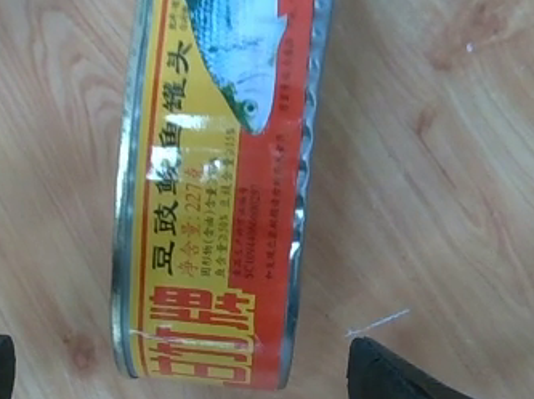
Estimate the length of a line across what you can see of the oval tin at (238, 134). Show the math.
Real size ≈ 4.5 cm
Opposite edges: (122, 122), (313, 143)
Apparent size = √((313 - 122)² + (143 - 122)²) = 192 px
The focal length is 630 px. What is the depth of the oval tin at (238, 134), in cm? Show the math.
Distance from the camera = focal length × real size / apparent size = 630 × 4.5 / 192 = 14.8 cm
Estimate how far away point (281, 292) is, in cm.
14.7
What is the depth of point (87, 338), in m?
0.228
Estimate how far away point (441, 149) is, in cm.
19.8
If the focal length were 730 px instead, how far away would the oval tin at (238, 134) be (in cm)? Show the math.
Distance from the camera = focal length × real size / apparent size = 730 × 4.5 / 192 = 17.1 cm
